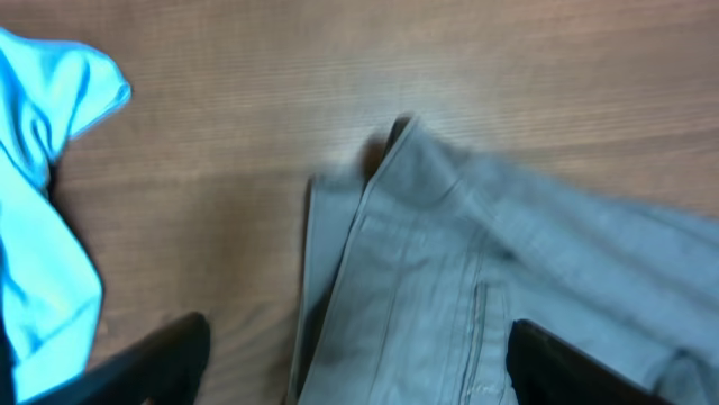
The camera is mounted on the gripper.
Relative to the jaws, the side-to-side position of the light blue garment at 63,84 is 18.7 centimeters to the left.
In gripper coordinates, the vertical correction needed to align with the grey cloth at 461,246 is 7.0 centimeters down.
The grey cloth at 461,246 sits 18.0 centimeters from the gripper's fingertips.
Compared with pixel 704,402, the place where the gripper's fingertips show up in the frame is higher.
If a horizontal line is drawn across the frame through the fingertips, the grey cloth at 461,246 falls above it.
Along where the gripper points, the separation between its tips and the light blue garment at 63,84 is 16.5 centimeters.
